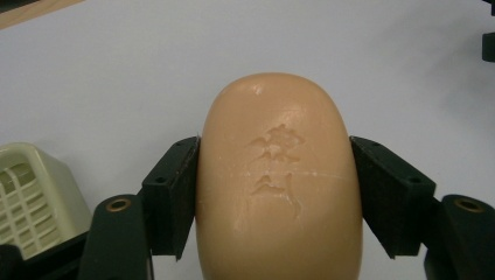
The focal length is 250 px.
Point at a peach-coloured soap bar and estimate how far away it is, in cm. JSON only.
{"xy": [279, 203], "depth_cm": 7.2}
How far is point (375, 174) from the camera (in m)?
0.078
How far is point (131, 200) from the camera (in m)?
0.067
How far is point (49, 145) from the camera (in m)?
0.205
